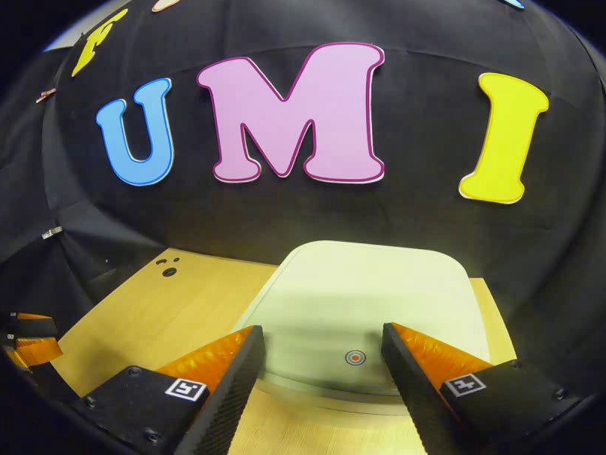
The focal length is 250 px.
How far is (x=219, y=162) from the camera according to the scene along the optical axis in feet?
1.539

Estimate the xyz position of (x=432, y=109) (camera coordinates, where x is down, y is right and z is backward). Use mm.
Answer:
(-224, 211, -310)

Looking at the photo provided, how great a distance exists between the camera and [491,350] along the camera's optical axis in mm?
315

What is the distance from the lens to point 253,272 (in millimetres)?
688

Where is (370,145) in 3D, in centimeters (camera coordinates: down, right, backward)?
(-15.9, 11.3, -37.8)

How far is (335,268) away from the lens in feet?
0.793

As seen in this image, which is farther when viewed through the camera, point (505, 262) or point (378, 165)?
point (505, 262)

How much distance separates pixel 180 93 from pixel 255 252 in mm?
511

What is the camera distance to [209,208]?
57.7 centimetres

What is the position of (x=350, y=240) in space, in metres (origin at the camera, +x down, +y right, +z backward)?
(0.034, 0.108, -0.538)

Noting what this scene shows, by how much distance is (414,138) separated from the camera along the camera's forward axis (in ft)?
1.152

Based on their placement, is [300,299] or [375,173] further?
[375,173]

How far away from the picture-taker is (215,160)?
18.56 inches

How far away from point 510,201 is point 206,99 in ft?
2.186

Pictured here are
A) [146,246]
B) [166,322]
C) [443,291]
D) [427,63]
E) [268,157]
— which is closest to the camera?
[443,291]

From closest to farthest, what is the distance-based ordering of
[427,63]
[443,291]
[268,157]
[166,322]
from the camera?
[443,291] < [427,63] < [268,157] < [166,322]

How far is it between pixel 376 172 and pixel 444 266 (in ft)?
0.808

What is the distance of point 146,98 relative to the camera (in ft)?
1.282

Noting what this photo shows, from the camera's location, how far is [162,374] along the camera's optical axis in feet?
0.226

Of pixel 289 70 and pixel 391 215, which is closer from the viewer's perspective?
pixel 289 70

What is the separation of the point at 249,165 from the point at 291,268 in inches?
11.80

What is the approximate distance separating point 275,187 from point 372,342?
1.297ft

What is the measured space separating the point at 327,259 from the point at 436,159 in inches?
11.54
